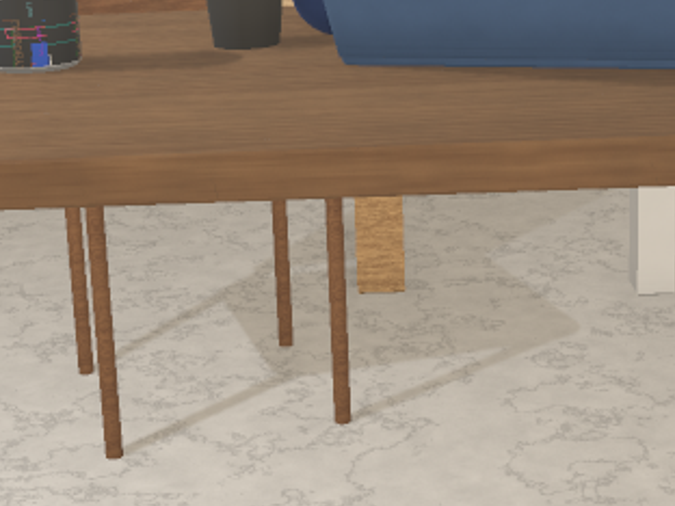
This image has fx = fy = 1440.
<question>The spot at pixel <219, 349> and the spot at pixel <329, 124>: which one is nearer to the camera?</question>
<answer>The spot at pixel <329, 124> is in front.</answer>
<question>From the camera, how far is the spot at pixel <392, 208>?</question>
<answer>That's 2.97m.</answer>
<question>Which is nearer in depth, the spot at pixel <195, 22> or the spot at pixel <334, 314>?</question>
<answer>It looks like the spot at pixel <195, 22> is nearer.</answer>
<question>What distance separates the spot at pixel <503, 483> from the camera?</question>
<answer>The depth is 2.18m.</answer>
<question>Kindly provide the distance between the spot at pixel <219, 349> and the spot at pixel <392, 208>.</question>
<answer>Approximately 0.49m.</answer>
